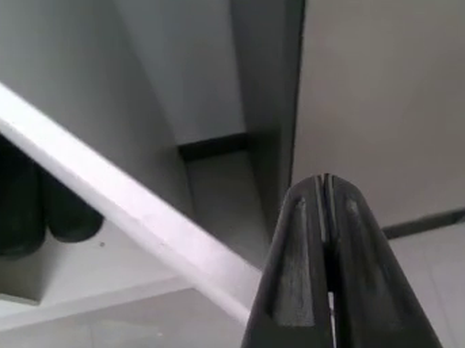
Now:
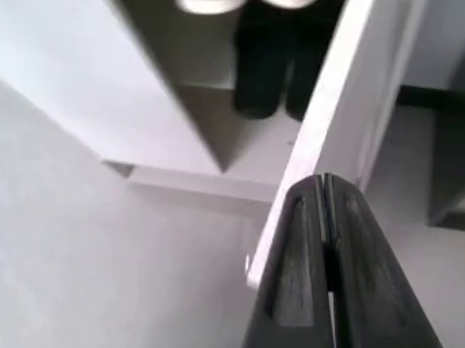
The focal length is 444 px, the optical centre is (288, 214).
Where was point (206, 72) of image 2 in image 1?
out of view
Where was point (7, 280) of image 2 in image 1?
out of view
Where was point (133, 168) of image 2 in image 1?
out of view
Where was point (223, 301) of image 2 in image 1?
out of view
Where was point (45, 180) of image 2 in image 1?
out of view
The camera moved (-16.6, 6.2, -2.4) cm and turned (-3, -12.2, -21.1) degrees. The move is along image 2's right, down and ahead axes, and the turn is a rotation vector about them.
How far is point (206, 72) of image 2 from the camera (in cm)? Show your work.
Same point in image 1: out of view, so can't triangulate
Estimated depth: about 70.3 cm
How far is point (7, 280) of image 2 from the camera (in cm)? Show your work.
Same point in image 1: out of view, so can't triangulate
Estimated depth: about 108.3 cm
